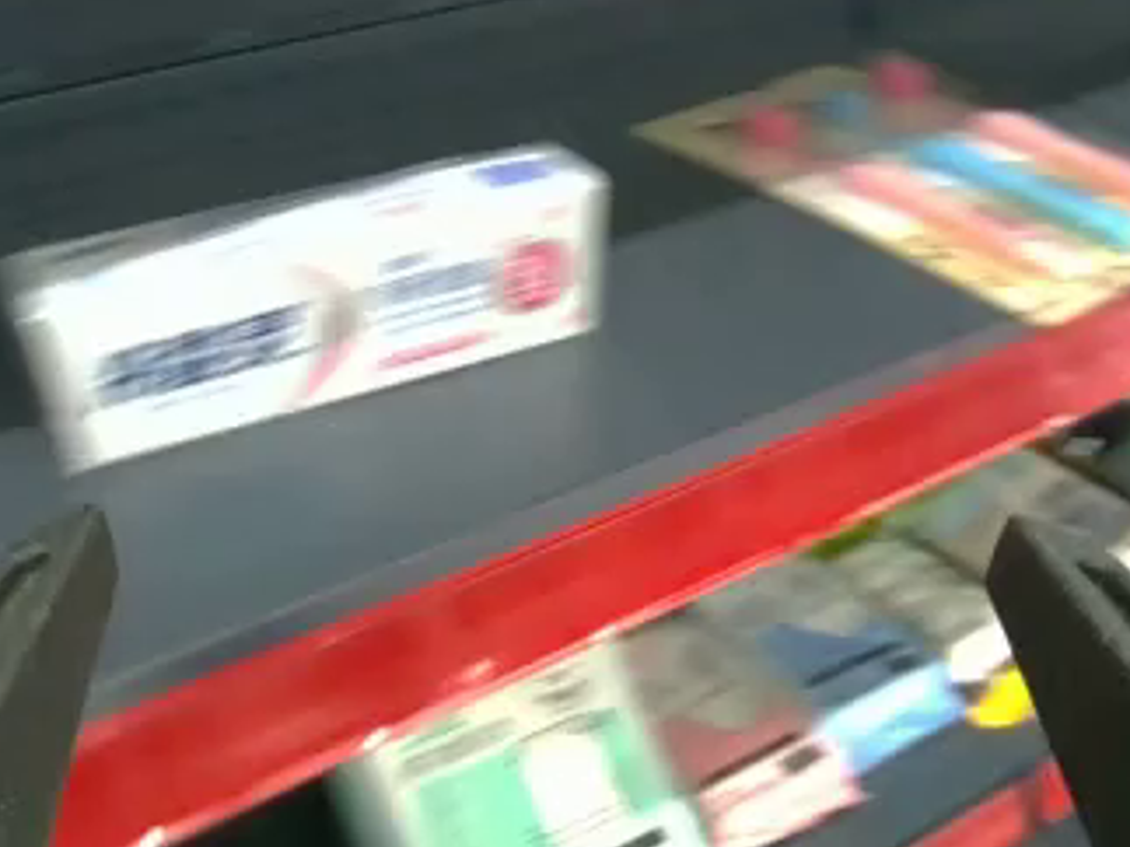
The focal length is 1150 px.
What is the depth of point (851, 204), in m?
0.506
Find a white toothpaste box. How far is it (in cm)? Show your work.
Pixel: (215, 320)
Opposite edges: (33, 366), (604, 213)
Size in pixels = √((604 - 33)² + (366 - 213)²) = 591 px
True size ≈ 20.1 cm
Depth = focal length · true size / size in pixels = 1150 · 20.1 / 591 = 39.1 cm
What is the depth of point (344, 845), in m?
0.749
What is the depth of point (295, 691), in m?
0.329
